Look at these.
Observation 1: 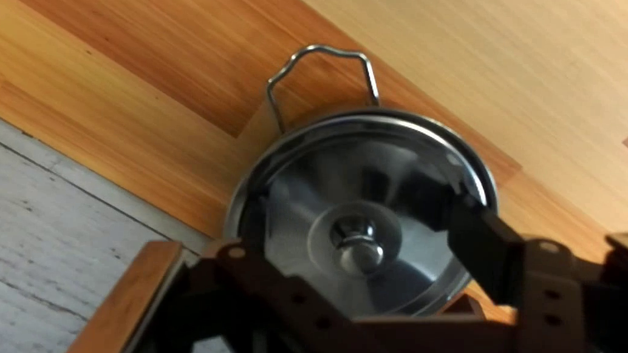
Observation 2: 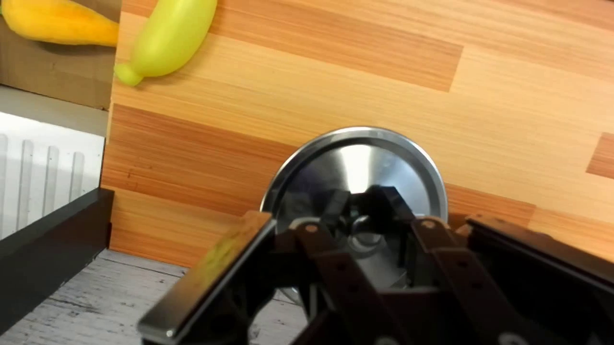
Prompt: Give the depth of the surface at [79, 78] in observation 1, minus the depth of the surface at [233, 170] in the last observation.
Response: -84 mm.

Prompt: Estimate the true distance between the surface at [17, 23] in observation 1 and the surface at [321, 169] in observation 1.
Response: 135 mm.

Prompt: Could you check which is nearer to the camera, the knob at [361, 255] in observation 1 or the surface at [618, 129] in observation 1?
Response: The knob at [361, 255] in observation 1.

